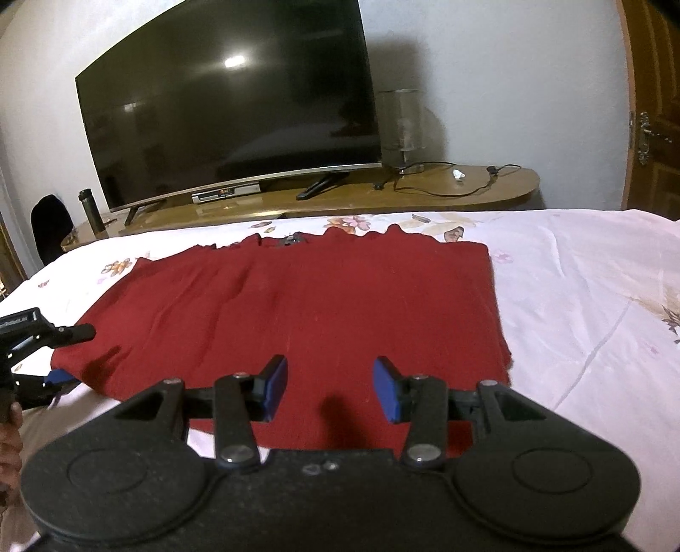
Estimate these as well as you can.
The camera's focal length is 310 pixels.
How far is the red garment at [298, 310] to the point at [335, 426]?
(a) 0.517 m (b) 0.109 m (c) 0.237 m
(b) 0.109 m
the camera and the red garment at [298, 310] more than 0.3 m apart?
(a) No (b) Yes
(a) No
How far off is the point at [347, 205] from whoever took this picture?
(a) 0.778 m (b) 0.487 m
(a) 0.778 m
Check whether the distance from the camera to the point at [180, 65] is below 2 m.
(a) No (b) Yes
(b) Yes
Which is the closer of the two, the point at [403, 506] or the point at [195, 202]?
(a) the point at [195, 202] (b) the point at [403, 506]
(b) the point at [403, 506]
